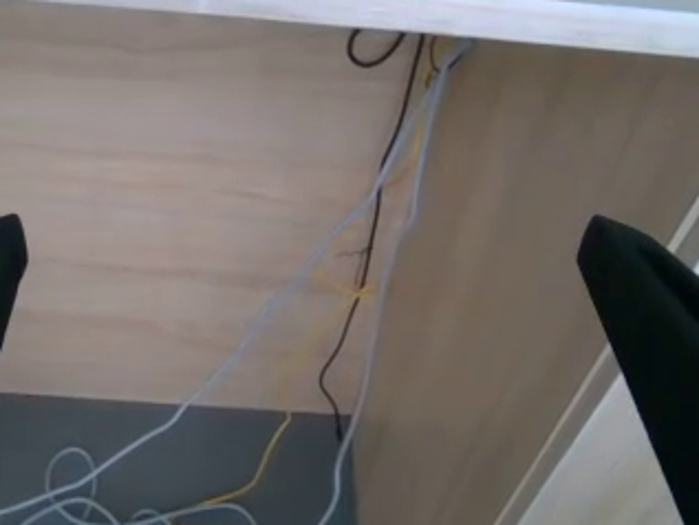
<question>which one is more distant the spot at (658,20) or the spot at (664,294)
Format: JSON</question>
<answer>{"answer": "spot at (658,20)"}</answer>
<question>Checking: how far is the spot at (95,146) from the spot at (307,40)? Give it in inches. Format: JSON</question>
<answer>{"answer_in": 11.8}</answer>
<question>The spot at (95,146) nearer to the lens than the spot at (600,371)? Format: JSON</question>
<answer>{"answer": false}</answer>
